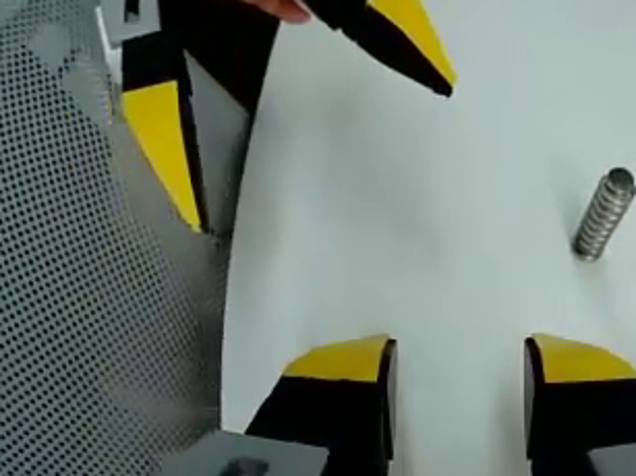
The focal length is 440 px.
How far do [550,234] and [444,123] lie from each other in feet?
0.307

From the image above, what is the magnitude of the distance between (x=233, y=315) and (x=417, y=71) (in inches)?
5.75

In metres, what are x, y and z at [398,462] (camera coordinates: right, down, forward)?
(0.026, 0.094, 0.164)

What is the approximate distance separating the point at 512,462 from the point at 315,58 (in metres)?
0.282

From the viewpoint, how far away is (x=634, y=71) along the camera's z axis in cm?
22.2

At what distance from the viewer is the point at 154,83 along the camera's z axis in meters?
0.131

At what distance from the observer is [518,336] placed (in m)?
0.173

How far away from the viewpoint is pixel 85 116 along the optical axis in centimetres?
20.3

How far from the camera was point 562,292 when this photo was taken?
6.92 inches

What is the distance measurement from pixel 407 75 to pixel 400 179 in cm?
8.5

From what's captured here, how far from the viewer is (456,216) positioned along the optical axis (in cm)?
21.0

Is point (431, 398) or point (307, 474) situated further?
point (431, 398)

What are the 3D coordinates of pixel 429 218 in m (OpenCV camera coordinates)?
(0.056, -0.010, 0.214)

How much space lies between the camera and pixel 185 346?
231 mm

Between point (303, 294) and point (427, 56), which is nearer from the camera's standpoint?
point (427, 56)

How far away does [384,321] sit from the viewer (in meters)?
0.195

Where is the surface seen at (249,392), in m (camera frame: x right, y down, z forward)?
(-0.035, 0.072, 0.196)

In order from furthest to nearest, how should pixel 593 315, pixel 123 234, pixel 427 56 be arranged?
pixel 123 234, pixel 593 315, pixel 427 56

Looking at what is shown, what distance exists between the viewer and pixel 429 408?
0.171 m

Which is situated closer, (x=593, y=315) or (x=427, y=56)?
(x=427, y=56)

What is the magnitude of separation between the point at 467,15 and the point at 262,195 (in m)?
0.208

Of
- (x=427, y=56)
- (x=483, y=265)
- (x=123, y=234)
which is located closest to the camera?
(x=427, y=56)

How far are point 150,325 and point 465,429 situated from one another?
0.523ft
